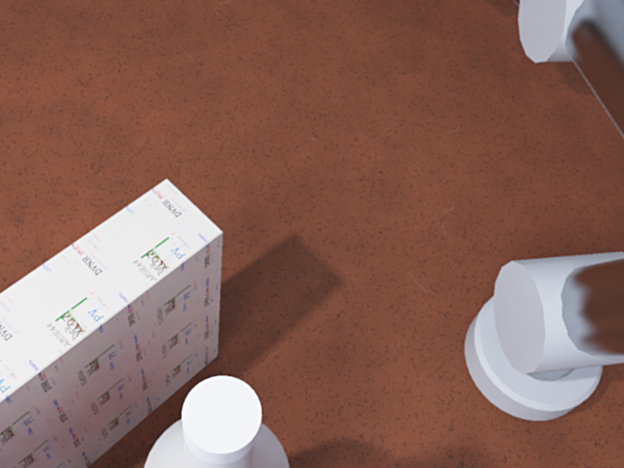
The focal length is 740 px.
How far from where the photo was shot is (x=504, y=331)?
57.7cm

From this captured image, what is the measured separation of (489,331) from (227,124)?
322mm

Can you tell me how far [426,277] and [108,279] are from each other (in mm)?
340

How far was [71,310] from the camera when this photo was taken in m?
0.40

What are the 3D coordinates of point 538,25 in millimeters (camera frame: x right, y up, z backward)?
(197, 182, -647)

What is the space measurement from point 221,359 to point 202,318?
0.333ft

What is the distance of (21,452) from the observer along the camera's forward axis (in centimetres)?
44.2

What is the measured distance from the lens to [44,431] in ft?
1.46

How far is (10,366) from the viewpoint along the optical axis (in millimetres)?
385

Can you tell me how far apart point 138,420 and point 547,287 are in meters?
0.32

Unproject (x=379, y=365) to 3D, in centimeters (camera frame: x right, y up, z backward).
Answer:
(5.7, -11.1, -62.7)

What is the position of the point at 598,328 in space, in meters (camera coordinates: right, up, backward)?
(0.184, -0.061, -0.476)

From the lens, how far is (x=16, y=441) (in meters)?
0.42

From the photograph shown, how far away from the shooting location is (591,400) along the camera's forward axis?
2.081 ft

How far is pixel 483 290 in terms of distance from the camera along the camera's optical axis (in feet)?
2.22

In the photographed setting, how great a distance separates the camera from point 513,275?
21.82 inches
